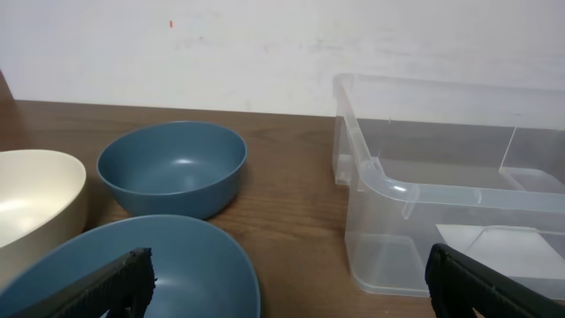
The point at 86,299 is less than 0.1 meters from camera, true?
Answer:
yes
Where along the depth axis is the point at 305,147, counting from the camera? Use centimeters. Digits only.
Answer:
49.4
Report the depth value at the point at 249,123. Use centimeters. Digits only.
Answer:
55.9
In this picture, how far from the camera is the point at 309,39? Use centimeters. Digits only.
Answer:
52.7
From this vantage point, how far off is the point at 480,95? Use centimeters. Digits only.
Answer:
41.4
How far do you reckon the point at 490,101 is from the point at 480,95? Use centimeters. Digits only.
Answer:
1.9
